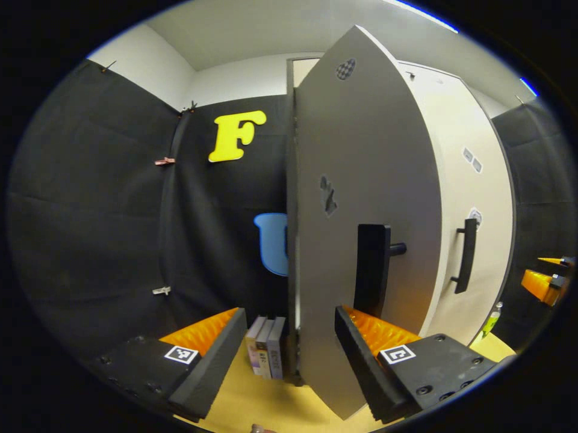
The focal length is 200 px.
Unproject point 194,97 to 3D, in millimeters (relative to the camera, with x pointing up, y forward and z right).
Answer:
(918, 947, -635)

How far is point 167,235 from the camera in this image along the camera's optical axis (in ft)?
2.735

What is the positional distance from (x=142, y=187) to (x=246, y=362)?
3.297ft

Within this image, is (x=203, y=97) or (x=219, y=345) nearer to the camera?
(x=219, y=345)

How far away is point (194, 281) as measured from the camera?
85.2cm

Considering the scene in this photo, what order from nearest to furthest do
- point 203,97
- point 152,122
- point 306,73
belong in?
point 306,73
point 152,122
point 203,97

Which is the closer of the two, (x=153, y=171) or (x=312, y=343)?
(x=312, y=343)

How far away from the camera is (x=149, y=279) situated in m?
0.693

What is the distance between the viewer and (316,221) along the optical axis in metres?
0.285

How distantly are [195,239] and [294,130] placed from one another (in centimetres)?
76.8

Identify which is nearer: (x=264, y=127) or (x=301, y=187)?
(x=301, y=187)

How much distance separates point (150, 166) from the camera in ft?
2.475

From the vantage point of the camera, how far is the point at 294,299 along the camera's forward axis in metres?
0.349

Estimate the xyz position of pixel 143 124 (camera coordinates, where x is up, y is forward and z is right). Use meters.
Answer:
(0.532, 0.653, -0.732)

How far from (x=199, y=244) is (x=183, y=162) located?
1.644ft

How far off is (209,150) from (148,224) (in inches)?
20.66

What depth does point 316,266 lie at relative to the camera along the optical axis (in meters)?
0.285

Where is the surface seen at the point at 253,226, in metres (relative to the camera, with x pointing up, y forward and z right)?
(-0.051, 0.862, -0.160)

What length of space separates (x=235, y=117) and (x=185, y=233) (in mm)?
739

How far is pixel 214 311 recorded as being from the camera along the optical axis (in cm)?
84.4

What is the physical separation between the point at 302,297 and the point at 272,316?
0.417m

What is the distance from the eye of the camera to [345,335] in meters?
0.103

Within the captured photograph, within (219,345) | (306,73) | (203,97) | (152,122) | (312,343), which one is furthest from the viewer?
(203,97)
